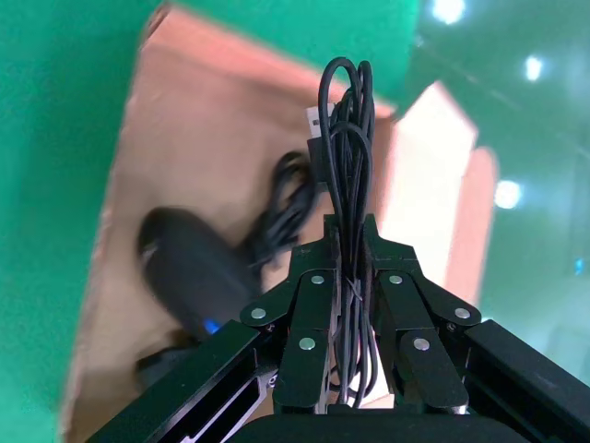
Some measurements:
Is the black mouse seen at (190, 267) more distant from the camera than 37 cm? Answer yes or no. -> no
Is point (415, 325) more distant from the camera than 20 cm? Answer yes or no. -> no
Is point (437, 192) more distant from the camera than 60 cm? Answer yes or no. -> no
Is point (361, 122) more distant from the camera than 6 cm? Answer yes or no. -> yes
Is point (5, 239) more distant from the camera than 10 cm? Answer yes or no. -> yes
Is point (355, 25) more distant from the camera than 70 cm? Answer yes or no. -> no
